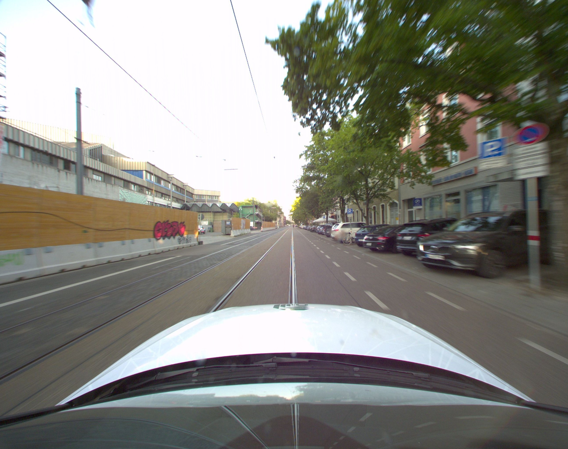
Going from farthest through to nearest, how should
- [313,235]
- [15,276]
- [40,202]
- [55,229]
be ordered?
[313,235] → [55,229] → [40,202] → [15,276]

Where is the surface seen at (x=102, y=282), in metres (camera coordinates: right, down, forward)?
(-5.41, 1.70, 6.19)

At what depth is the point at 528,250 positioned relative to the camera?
19.3 feet

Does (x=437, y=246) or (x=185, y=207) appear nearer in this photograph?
(x=437, y=246)

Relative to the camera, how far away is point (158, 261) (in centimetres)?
974

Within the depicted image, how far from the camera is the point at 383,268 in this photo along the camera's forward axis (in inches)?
291

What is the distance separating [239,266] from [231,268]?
53 cm

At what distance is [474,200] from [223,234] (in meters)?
33.7

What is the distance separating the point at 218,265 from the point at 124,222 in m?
6.80

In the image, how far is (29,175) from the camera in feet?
75.0

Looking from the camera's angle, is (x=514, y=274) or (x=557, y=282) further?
(x=514, y=274)

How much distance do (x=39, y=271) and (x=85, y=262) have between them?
161 centimetres

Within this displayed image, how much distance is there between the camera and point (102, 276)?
697cm

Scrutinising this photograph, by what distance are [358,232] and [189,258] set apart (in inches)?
407

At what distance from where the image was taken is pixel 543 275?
16.5 feet

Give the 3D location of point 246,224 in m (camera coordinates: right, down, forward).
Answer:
(-8.36, 0.23, 42.57)

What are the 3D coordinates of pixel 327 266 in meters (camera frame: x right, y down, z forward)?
(1.43, 1.56, 7.69)

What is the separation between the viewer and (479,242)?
543cm

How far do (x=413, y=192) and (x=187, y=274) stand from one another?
18685mm

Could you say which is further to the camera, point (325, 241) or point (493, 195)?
point (325, 241)

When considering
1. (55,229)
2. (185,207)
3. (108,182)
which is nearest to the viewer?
(55,229)

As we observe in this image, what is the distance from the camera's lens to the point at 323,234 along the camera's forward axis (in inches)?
1254

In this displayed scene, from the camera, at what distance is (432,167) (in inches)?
364
